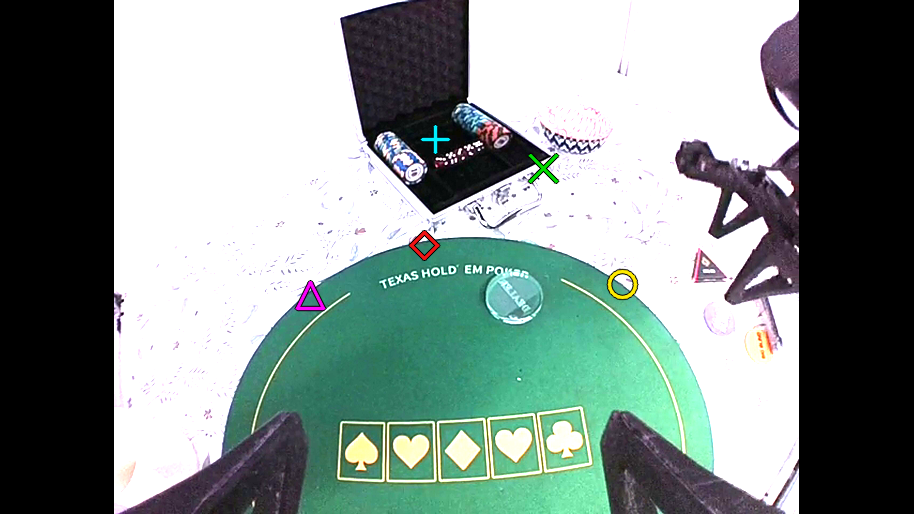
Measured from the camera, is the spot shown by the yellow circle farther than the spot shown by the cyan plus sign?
no
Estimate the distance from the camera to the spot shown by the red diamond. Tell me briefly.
Roughly 43.4 cm.
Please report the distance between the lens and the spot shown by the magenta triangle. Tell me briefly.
I'd estimate 39.6 cm.
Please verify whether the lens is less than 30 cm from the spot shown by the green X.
no
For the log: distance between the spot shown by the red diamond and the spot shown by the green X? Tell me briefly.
Around 20.1 cm, point to point.
